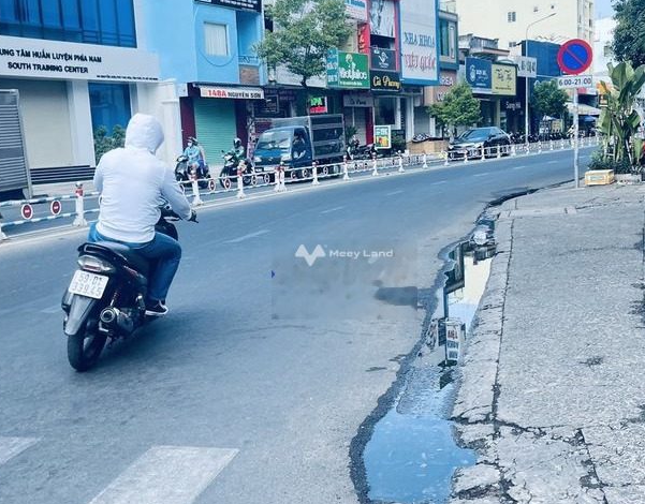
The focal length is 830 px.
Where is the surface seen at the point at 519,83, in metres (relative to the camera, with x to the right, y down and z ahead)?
(17.52, -14.99, 73.01)

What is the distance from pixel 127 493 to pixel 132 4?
34.3m

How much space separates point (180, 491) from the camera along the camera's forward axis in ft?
12.9

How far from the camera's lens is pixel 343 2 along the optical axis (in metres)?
41.0

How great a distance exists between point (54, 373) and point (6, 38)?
25266 mm

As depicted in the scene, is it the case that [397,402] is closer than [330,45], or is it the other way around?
[397,402]

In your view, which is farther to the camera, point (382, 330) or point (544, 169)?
point (544, 169)

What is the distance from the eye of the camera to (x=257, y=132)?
41.9 meters

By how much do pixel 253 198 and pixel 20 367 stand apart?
16.5 meters

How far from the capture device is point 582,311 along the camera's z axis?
6.88 m

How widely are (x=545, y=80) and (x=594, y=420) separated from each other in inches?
2890

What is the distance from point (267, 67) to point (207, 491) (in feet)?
124

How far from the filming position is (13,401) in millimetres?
5506

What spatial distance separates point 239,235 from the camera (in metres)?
13.9

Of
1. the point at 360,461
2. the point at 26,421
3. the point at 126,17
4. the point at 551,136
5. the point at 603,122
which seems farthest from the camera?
the point at 551,136

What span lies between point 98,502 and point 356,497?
1.21 meters

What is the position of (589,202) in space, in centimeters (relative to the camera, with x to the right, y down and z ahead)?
(490, -92, 1502)

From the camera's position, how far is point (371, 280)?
31.0ft

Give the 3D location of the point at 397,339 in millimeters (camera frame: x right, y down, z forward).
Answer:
(625, 728, 6838)

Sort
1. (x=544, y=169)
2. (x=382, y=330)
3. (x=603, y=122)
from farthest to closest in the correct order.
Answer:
1. (x=544, y=169)
2. (x=603, y=122)
3. (x=382, y=330)

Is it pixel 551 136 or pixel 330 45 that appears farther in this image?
pixel 551 136

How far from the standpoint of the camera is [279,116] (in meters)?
43.3

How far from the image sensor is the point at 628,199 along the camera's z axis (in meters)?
14.7
